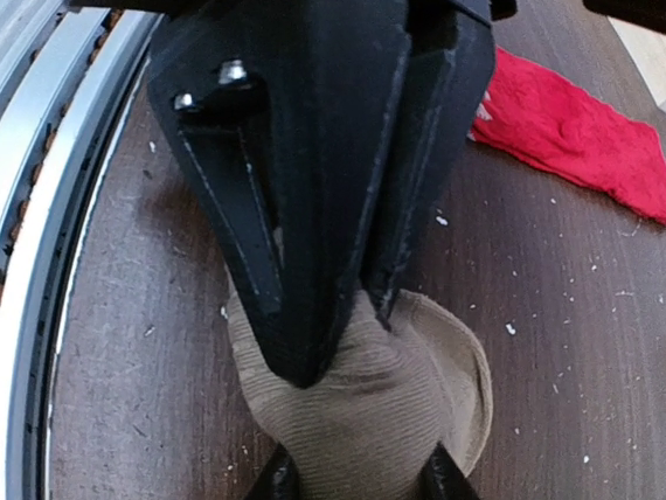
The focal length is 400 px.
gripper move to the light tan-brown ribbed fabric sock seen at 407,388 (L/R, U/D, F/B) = right by 1.0 cm / up by 2.7 cm / back by 0.2 cm
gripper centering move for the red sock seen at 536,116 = right by 9.4 cm / up by 7.4 cm
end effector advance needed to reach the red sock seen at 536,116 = 13.3 cm
